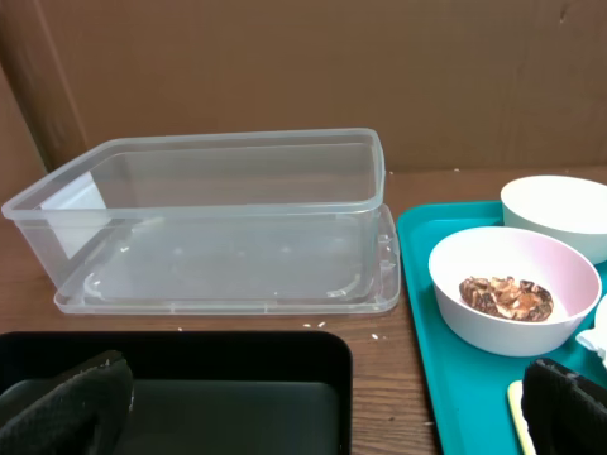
the white bowl at (573,209) forward separation from the jaw tips along the approach axis	12.5 inches
the white bowl at (573,209) lateral position vs fingertips	9.9 inches to the right
